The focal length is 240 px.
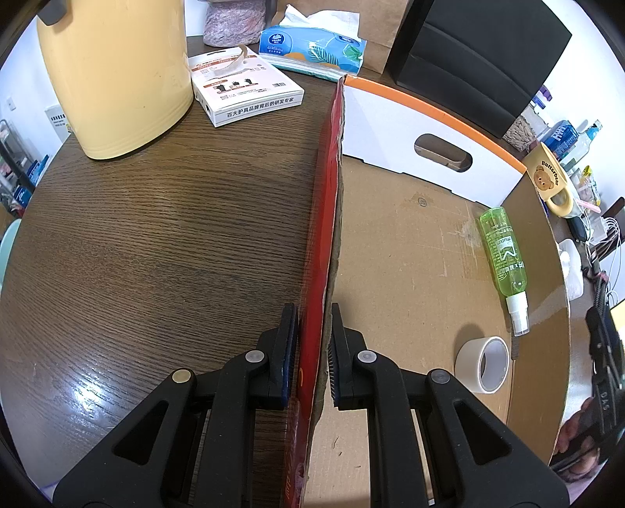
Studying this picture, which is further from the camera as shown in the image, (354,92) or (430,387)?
(354,92)

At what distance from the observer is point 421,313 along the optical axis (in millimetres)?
158

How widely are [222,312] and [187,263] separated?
4.0 centimetres

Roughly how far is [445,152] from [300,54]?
20.8 cm

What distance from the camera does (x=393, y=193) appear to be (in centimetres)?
19.5

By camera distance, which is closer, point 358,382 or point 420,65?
point 358,382

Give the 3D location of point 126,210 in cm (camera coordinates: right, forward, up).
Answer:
(-14.4, 14.7, 3.0)

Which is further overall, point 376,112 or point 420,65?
point 420,65

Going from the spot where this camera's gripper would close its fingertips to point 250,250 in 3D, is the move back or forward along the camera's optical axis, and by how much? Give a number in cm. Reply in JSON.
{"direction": "forward", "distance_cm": 2.4}

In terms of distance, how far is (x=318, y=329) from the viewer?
77mm

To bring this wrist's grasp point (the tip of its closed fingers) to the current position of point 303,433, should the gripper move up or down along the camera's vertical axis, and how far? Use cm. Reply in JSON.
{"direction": "down", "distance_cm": 3.3}

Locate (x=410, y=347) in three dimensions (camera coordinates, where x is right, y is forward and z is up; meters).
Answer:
(0.069, 0.147, -0.069)

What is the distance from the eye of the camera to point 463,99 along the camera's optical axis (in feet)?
0.957

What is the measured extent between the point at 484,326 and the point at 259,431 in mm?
196

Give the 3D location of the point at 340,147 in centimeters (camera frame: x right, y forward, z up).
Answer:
(1.4, 10.8, 4.8)

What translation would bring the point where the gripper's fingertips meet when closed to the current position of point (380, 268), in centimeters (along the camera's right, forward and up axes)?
(4.9, 3.4, 2.1)

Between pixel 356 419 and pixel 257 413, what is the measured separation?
6.2 centimetres

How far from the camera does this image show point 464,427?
47 millimetres

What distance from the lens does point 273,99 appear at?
19.8 centimetres

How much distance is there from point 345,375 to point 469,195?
0.236 metres

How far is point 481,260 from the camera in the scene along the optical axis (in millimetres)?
191

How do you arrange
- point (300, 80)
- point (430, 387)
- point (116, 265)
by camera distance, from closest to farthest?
point (430, 387)
point (116, 265)
point (300, 80)

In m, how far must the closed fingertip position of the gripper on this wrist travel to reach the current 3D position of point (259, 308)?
0.033

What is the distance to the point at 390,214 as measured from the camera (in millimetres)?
185

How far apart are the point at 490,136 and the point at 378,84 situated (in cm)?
35.5

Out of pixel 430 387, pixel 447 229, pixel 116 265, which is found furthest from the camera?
pixel 447 229

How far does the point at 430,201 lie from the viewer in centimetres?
20.3
